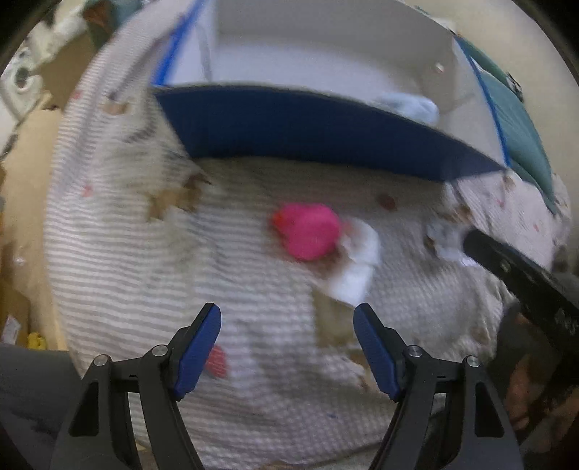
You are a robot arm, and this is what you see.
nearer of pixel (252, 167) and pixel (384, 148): pixel (384, 148)
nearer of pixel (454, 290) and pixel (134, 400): pixel (134, 400)
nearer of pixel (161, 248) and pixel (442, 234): pixel (161, 248)
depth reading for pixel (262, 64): 213 millimetres
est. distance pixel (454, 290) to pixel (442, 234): 61 millimetres
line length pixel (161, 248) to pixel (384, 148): 207 millimetres
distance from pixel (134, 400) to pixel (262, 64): 378 millimetres
